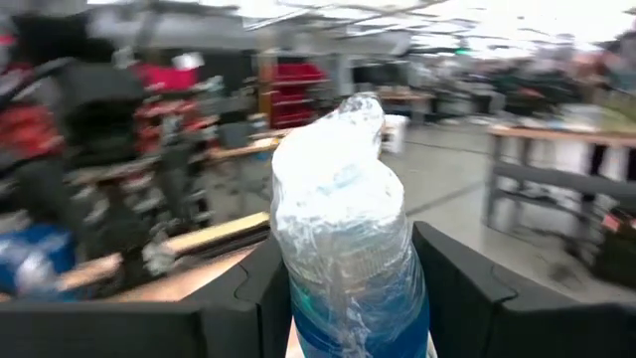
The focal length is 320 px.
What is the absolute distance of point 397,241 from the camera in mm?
76

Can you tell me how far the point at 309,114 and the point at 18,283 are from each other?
438.9cm

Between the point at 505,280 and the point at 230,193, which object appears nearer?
the point at 505,280

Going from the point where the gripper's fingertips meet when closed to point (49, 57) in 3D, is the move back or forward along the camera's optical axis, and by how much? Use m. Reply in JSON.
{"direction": "forward", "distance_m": 0.158}

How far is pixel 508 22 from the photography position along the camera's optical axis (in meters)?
4.87

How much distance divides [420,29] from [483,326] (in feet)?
20.06

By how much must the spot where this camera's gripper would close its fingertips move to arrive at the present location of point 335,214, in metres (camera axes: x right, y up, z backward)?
(-0.007, 0.011, 0.035)

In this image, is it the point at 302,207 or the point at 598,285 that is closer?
the point at 302,207

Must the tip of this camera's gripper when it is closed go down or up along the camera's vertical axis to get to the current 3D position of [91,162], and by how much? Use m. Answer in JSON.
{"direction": "up", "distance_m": 0.034}

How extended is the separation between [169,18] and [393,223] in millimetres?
4902

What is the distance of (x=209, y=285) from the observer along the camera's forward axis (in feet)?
0.21

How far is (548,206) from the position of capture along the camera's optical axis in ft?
7.68

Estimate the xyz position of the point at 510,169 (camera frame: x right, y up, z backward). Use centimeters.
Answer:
(145.0, 8.2, -242.0)

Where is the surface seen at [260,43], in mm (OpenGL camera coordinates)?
(-853, 1997, -4663)

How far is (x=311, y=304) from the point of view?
7.9 centimetres

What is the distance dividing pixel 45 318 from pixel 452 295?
74mm

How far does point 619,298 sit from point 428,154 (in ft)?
10.74

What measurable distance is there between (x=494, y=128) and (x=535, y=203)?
0.64 meters

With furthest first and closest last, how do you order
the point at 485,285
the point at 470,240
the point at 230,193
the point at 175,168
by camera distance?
1. the point at 230,193
2. the point at 470,240
3. the point at 175,168
4. the point at 485,285

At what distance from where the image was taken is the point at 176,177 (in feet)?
1.12

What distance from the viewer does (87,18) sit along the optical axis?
27.5 cm

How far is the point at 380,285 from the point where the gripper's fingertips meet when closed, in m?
0.03

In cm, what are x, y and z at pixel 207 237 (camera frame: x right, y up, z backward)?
(-29.9, -15.1, -85.2)

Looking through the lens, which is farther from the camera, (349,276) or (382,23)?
(382,23)

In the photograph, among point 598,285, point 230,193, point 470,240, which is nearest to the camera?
point 598,285

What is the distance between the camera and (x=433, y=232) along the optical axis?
9.6 centimetres

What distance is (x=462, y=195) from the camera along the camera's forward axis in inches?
127.78
